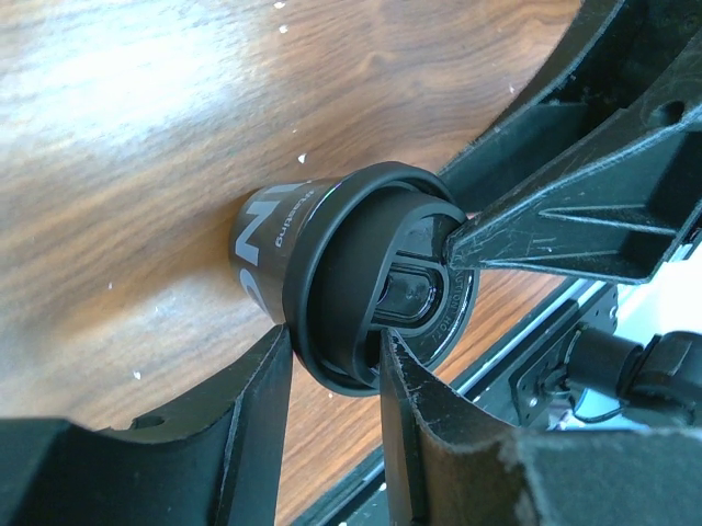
Out of pixel (405, 99) and pixel (475, 335), closest to the camera is pixel (405, 99).
The image puts pixel (19, 265) at a depth of 16.8 cm.
Relative to the camera, pixel (589, 115) sits at a depth of 17.3 cm.
